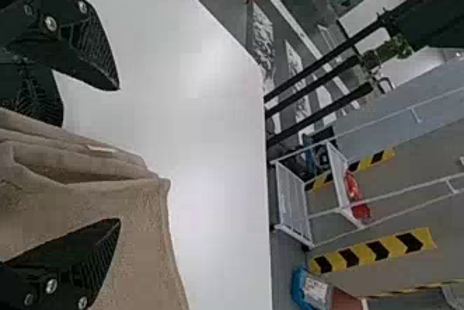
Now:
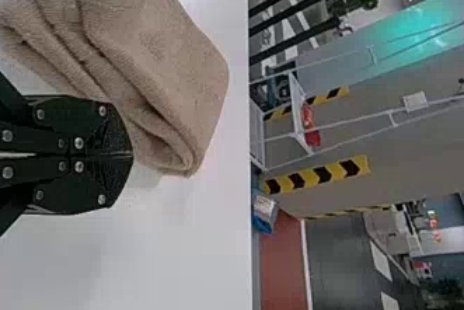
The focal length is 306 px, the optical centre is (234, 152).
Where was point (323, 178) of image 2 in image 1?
[380, 255]
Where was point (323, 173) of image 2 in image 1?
[379, 249]
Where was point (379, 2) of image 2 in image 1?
[414, 52]
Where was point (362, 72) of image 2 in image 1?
[407, 132]
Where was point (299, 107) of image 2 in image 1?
[342, 178]
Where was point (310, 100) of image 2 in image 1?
[353, 166]
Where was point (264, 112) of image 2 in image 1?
[305, 182]
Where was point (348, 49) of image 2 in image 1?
[389, 112]
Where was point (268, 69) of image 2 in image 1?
[305, 137]
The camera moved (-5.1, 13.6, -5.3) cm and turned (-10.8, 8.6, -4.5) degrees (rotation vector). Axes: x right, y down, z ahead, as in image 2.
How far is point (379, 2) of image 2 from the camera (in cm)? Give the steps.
Same point in image 1: (414, 52)
Lens distortion: small
Without the rotation = (414, 52) rotated by (10.8, -8.6, 4.5) degrees = (377, 7)
Parallax in y = 7 - 2 = 5 px, too small to triangulate
Depth by eye: about 938.9 cm
